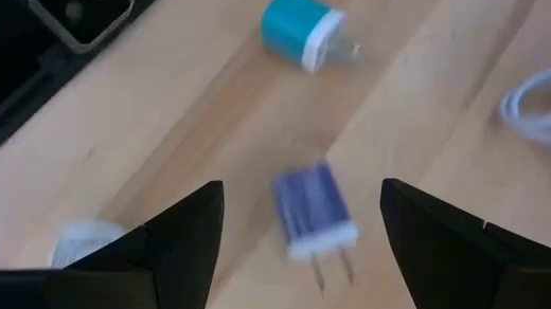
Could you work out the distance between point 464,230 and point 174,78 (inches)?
6.4in
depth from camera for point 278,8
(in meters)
0.168m
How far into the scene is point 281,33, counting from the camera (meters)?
0.170m
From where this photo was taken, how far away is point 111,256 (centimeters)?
6.2cm
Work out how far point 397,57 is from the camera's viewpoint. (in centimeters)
18.8cm
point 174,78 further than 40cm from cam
nope
